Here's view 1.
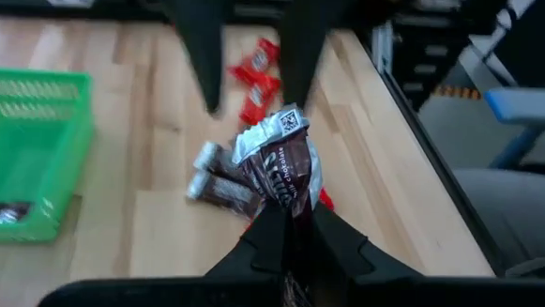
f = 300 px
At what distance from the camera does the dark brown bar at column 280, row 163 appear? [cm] 9.9 cm.
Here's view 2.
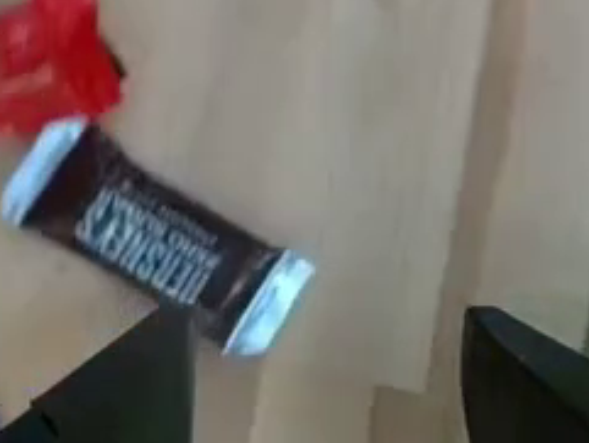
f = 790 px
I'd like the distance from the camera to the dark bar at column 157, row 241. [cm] 19.5 cm.
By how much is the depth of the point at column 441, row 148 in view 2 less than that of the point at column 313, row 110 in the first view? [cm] 15.7 cm.
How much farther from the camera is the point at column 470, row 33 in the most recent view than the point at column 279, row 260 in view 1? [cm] 16.0 cm.
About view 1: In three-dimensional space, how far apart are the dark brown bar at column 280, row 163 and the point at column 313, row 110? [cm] 28.7 cm.
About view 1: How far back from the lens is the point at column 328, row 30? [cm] 12.6 cm.
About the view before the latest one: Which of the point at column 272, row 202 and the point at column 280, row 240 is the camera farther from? The point at column 272, row 202.
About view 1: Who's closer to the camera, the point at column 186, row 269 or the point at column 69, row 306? The point at column 69, row 306.
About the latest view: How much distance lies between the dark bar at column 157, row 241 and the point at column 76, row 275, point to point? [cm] 2.3 cm.
